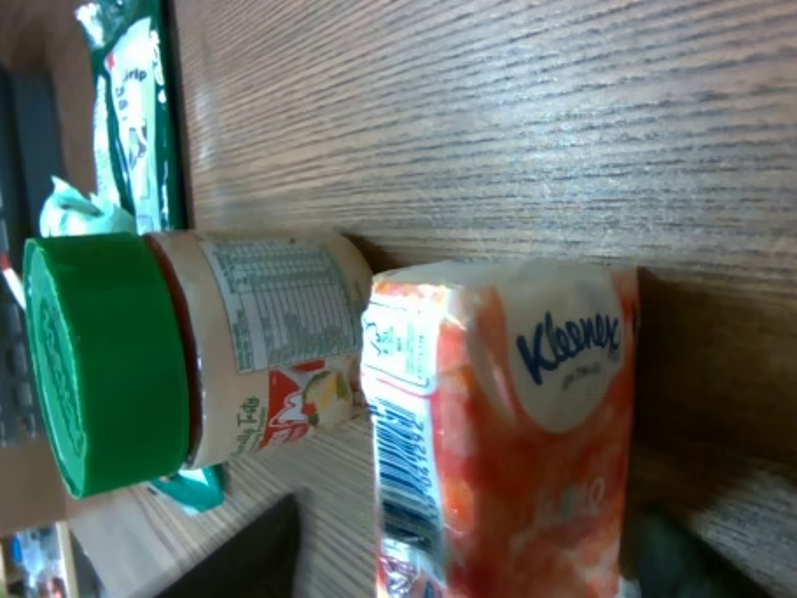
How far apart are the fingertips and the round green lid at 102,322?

8.9 centimeters

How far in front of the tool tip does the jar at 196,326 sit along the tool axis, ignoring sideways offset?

4.6 centimeters

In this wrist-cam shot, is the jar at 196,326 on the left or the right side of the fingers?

left

